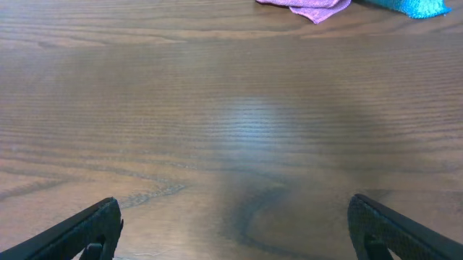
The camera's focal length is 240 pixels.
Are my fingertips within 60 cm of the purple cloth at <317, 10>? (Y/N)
Y
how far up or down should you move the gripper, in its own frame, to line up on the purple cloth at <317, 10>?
8.5 cm up
